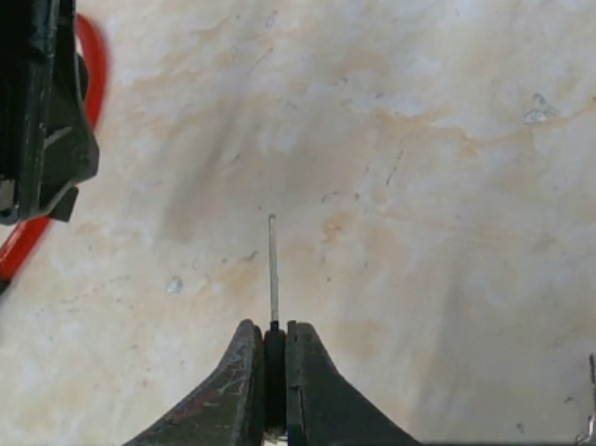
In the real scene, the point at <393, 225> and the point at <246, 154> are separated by 9.0 cm, point to point.
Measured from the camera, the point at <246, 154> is 29.5 cm away.
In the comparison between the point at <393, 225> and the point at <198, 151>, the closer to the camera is the point at <393, 225>.
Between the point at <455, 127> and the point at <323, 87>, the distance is 7.1 cm.
